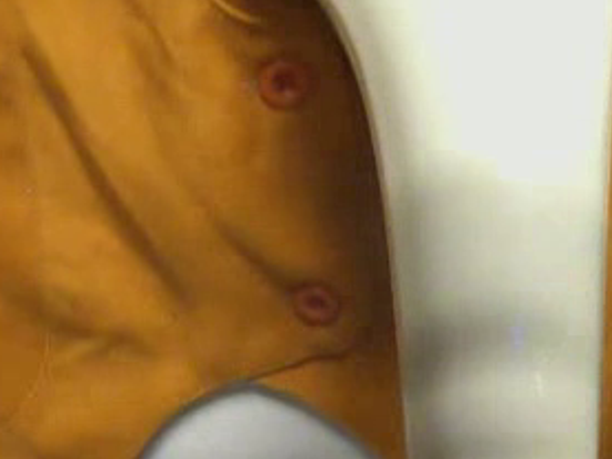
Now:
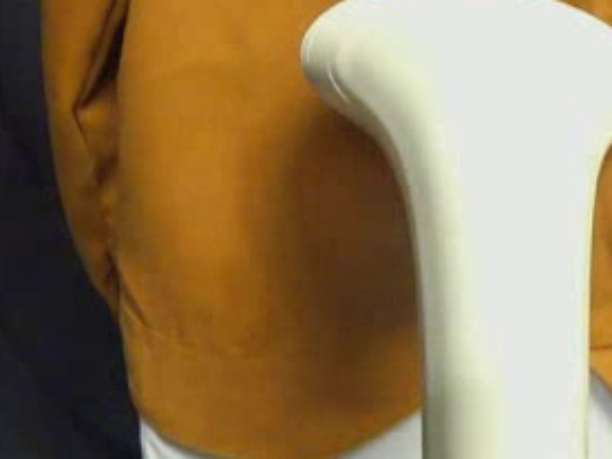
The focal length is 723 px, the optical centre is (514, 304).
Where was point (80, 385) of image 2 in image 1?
out of view
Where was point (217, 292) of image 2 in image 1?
out of view
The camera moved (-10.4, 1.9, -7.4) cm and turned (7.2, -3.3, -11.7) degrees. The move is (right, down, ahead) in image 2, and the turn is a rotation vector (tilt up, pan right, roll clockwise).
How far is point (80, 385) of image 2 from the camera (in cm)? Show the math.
Same point in image 1: out of view, so can't triangulate
Depth by eye ~ 90.6 cm
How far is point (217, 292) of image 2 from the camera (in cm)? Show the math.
Same point in image 1: out of view, so can't triangulate
Depth by eye ~ 29.3 cm
